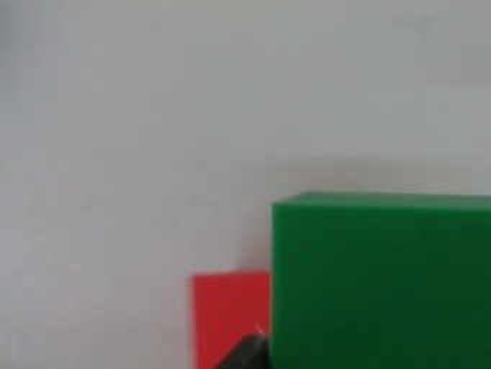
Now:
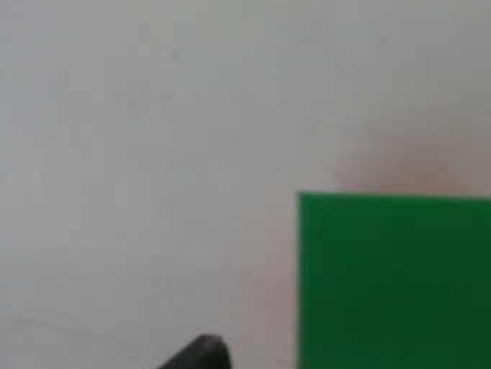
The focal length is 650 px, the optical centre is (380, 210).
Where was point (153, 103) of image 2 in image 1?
[100, 178]
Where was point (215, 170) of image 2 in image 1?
[149, 227]
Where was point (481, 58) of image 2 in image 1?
[349, 131]
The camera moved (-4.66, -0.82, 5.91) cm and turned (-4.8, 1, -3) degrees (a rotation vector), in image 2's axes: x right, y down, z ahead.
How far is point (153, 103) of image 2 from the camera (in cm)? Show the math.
In image 1: (100, 178)
Lens distortion: small
Without the rotation = (100, 178) rotated by (4.8, -1, 3) degrees = (87, 107)
Shift in x = 87 - 153 = -66 px
Pixels from centre = 87 - 380 = -293 px
Depth = (focal length × move right - pixels from centre × move ahead) / shift = (650 × (-4.66) - (-293) × 5.91) / (-66) = (-3029 - (-1731.63)) / (-66) = -1297.37 / (-66) = 19.7 cm
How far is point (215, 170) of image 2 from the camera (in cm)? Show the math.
In image 1: (149, 227)
Lens distortion: small
Without the rotation = (149, 227) rotated by (4.8, -1, 3) degrees = (136, 160)
Shift in x = 136 - 215 = -79 px
Pixels from centre = 136 - 380 = -244 px
Depth = (focal length × move right - pixels from centre × move ahead) / shift = (650 × (-4.66) - (-244) × 5.91) / (-79) = (-3029 - (-1442.04)) / (-79) = -1586.96 / (-79) = 20.1 cm
